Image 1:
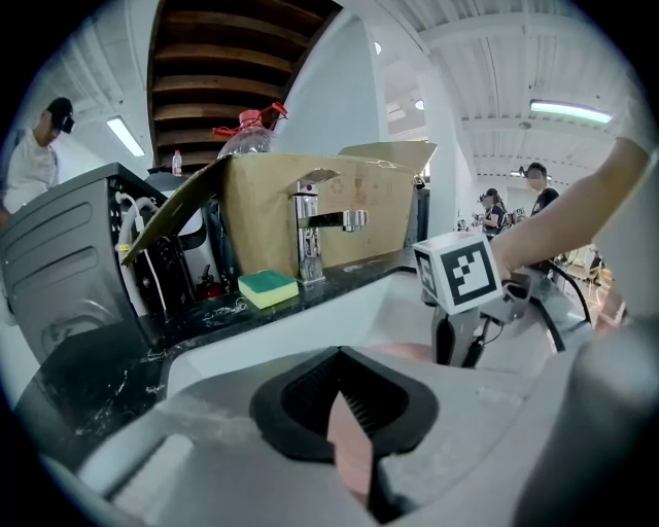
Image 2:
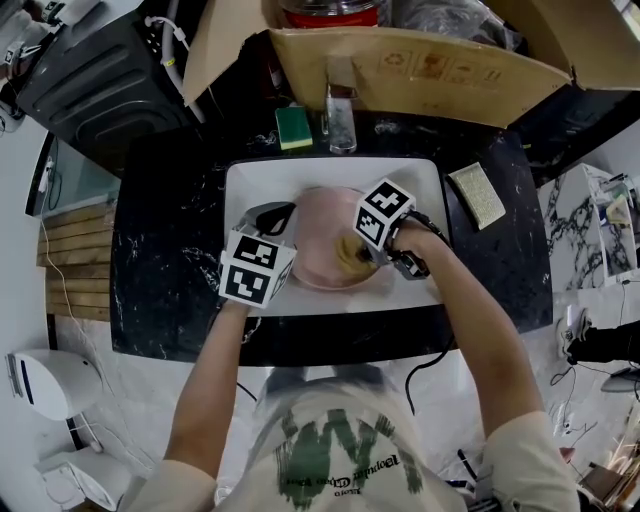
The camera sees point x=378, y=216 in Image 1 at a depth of 41.0 cm.
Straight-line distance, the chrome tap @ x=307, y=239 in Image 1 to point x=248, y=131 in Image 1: 38.1 cm.
